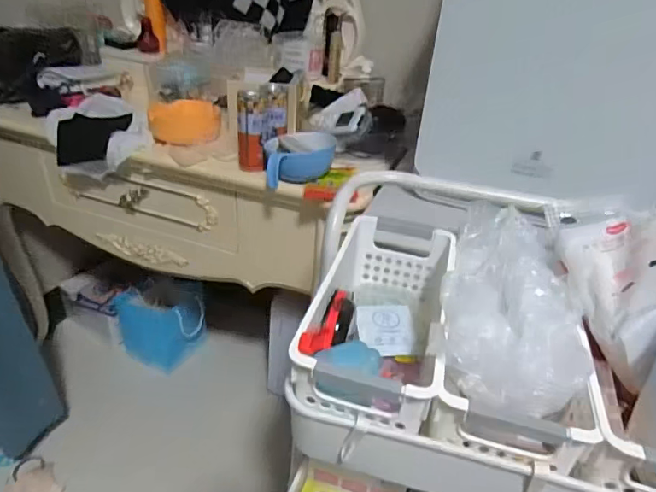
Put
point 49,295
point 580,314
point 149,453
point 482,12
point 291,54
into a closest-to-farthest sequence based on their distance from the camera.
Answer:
point 580,314, point 482,12, point 291,54, point 149,453, point 49,295

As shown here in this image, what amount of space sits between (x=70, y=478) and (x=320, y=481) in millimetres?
771

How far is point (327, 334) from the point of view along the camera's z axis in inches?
19.06

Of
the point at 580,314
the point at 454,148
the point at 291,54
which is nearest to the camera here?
the point at 580,314

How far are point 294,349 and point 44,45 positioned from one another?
1.054m

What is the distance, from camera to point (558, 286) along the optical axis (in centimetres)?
48.9

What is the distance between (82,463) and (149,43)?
0.998 m

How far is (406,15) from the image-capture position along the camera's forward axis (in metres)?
1.006

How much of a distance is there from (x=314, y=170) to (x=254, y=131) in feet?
0.403

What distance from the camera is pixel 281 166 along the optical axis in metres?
0.769

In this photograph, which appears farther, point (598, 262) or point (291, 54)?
point (291, 54)

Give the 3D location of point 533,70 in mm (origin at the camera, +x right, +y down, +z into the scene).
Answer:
(272, -232, 642)

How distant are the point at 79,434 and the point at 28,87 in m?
0.791

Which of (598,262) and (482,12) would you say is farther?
(482,12)

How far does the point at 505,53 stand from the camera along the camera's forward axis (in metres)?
0.645

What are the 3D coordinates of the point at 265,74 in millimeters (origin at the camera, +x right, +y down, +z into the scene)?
(-134, -365, 1032)

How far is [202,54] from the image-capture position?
1.129 metres

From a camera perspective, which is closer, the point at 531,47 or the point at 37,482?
the point at 531,47

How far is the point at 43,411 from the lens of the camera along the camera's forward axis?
1.150 meters

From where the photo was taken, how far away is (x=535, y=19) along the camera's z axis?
61.3 cm

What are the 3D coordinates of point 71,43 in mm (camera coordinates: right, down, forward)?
(-612, -481, 1150)

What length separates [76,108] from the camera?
1.044 metres

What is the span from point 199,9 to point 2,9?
0.485 m
